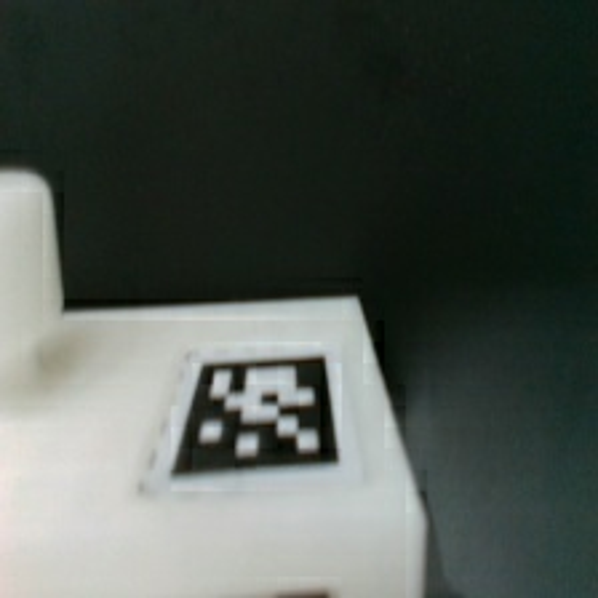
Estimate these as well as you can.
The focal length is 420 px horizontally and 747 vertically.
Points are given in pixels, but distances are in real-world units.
The segment joining pixel (38, 124) and pixel (134, 238) has a length of 0.8 inches.
The vector from pixel (353, 172) to pixel (100, 132) has a length of 1.9 inches.
The camera sees pixel (353, 172) at a depth of 3.3 inches.
From the viewpoint of this photo, pixel (172, 193) is 3.3 inches away.
The z-distance from the camera to pixel (134, 238) is 3.4 inches.
Judging by eye, pixel (100, 132) is 3.2 inches from the camera.
Pixel (407, 324) lies at a distance from pixel (425, 276) of about 0.3 inches.
From where the picture was taken, pixel (407, 324) is about 3.5 inches away.
